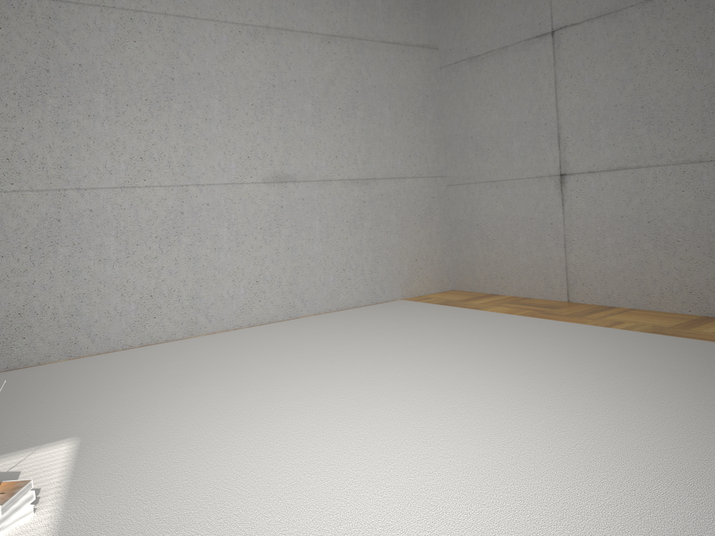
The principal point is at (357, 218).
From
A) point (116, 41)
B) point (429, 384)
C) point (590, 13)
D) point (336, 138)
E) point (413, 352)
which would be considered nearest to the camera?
point (429, 384)

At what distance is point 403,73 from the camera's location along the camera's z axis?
6.11 meters

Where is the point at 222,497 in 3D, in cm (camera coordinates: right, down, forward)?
(-45, 93, 205)

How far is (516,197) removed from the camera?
224 inches

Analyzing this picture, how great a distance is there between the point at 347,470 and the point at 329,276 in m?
3.39

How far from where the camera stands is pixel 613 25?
15.7 feet

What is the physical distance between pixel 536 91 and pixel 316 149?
2.00 metres

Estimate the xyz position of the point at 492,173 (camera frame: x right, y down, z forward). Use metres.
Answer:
(1.29, -0.43, 5.90)

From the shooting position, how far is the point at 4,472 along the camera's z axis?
2.38 meters

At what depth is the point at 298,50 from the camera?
17.8ft

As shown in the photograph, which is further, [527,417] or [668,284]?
[668,284]

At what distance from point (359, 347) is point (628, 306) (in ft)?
7.36

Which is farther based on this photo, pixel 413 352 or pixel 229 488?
pixel 413 352

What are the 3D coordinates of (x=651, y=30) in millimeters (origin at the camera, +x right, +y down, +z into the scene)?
(2166, -1390, 4553)

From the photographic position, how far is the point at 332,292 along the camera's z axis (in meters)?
5.57

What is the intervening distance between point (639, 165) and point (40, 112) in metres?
4.36

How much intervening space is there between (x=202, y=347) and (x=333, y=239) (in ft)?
5.39

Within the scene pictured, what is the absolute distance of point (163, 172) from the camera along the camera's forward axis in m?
4.71

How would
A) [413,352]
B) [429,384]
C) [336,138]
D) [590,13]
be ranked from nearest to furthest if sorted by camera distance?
[429,384] < [413,352] < [590,13] < [336,138]

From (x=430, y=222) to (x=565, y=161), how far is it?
1554 mm

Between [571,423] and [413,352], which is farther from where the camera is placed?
[413,352]

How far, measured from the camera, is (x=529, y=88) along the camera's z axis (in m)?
5.48

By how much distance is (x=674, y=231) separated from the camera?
14.8ft
